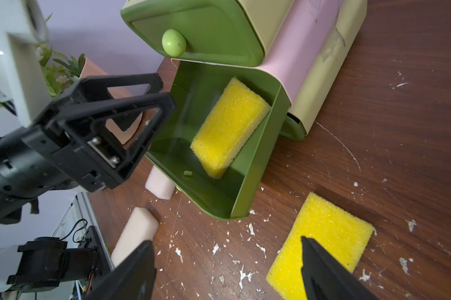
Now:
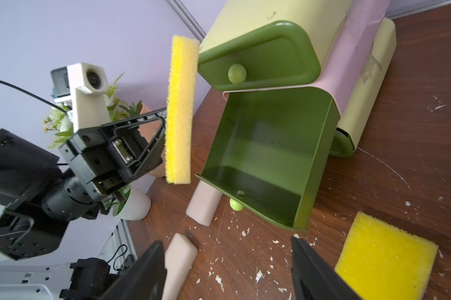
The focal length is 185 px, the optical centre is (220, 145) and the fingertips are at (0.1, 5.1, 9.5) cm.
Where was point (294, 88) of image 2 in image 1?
[241, 68]
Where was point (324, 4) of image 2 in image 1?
out of view
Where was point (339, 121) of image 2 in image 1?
[290, 107]
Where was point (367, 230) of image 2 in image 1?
[316, 210]
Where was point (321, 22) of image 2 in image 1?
out of view
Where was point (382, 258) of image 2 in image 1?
[324, 238]
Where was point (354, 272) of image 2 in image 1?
[299, 250]
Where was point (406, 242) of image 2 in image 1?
[348, 223]
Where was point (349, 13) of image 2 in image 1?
out of view
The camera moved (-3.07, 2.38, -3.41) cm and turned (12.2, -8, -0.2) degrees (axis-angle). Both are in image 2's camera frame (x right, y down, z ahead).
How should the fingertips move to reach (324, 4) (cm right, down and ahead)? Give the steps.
Match in image 1: out of view, so can't triangulate
Depth by eye: about 17.7 cm
Right of the camera: about 10.0 cm
Down from the camera: about -12.7 cm
From the fingertips = (right, down, depth) - fingertips = (10.0, -12.7, 17.7) - (0.1, 5.1, 9.5) = (9.9, -17.8, 8.2) cm
If I closed now, would that point be between the fingertips? no
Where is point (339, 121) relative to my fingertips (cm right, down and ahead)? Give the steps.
Match in image 1: (290, 107)
Lens distortion: small, but non-square pixels can throw off triangulation
Depth by eye: about 23.7 cm
Right of the camera: about 15.2 cm
Down from the camera: about -2.9 cm
From the fingertips = (right, down, depth) - fingertips = (15.2, -2.9, 23.7) - (0.1, 5.1, 9.5) = (15.1, -8.0, 14.2) cm
If I closed now, would that point be between the fingertips? no
